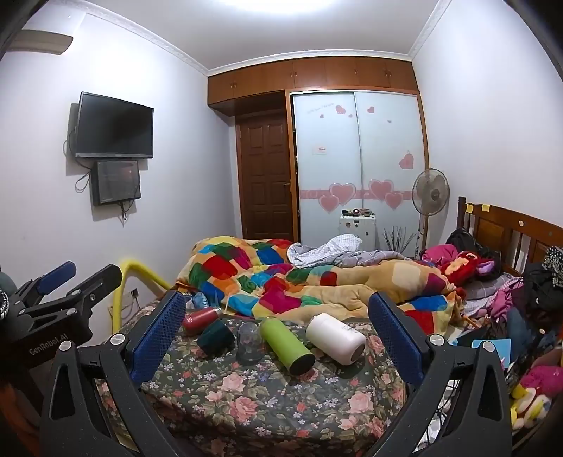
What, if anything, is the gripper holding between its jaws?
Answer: The gripper is not holding anything between its jaws.
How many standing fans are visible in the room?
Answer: There is one standing fan visible in the room.
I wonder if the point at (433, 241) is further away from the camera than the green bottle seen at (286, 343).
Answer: Yes
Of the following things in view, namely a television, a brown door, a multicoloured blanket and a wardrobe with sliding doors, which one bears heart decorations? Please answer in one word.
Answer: Wardrobe
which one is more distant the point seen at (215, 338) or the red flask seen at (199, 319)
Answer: My answer is the red flask.
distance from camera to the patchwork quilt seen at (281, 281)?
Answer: 970 mm from the camera.
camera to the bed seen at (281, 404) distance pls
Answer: Its depth is about 334 mm.
